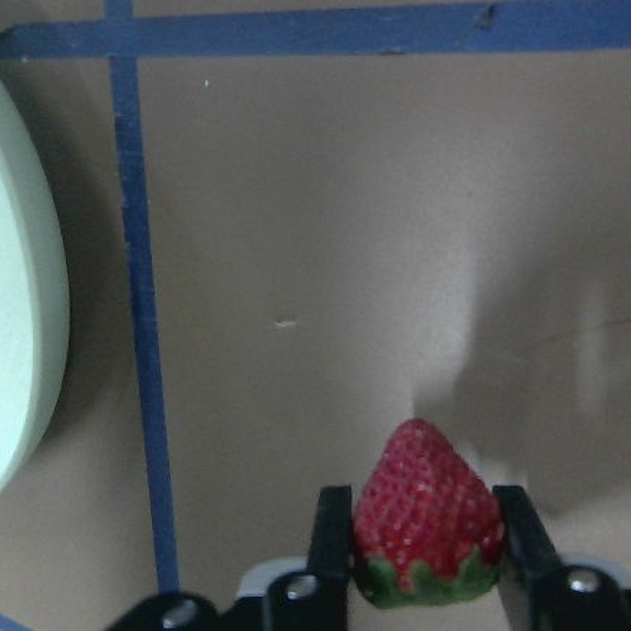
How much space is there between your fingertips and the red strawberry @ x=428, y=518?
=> 3.1 centimetres
